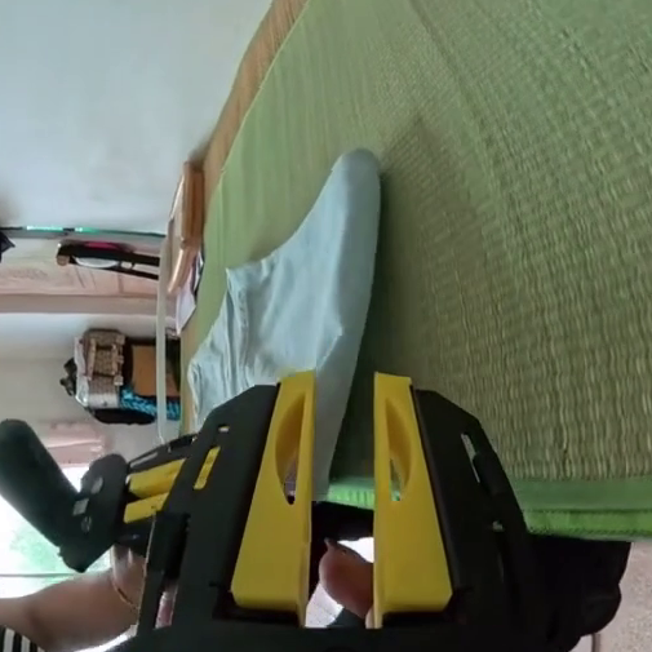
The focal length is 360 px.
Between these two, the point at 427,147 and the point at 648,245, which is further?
the point at 427,147

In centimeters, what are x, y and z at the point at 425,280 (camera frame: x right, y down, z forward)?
(7.9, -3.8, 28.6)

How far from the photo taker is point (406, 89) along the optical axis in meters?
0.326

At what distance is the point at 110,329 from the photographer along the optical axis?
3.092 m

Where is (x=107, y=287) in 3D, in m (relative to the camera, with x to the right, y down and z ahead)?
(-1.685, -0.350, 2.562)

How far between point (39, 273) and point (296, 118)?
2.428 meters

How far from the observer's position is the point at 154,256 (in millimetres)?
1949

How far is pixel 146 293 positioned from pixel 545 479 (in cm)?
311.7

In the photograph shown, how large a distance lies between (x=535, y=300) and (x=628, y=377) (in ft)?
0.238

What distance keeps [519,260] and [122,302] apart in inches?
128.05

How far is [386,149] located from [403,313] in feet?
0.573

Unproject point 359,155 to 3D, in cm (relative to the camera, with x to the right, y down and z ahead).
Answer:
(3.0, -16.5, 33.4)

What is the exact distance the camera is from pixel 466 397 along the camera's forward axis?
0.238 meters

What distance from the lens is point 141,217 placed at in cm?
174.1

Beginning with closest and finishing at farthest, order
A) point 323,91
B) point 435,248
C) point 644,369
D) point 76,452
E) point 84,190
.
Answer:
point 644,369 → point 435,248 → point 323,91 → point 84,190 → point 76,452

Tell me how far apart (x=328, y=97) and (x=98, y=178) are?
140.8 centimetres

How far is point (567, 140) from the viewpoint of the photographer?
0.183 metres

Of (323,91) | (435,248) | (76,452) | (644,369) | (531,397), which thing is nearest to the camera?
(644,369)

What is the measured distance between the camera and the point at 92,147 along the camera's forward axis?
122.3cm

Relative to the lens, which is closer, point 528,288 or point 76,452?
point 528,288

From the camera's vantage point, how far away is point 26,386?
3.137 metres

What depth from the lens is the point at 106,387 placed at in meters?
2.914

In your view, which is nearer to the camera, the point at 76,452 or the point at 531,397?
the point at 531,397
